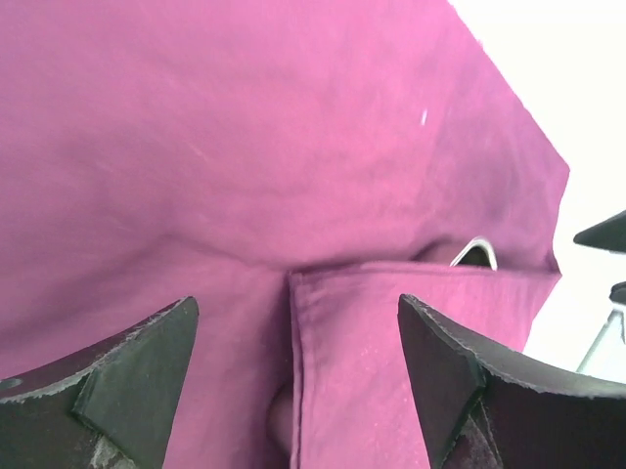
Looking at the spot at (422, 254) and the spot at (592, 58), the camera sits closer to the spot at (422, 254).
From the look of it, the spot at (394, 241) is 31.3 centimetres from the camera.
Between the spot at (357, 411) and the spot at (79, 183), the one closer to the camera is the spot at (79, 183).
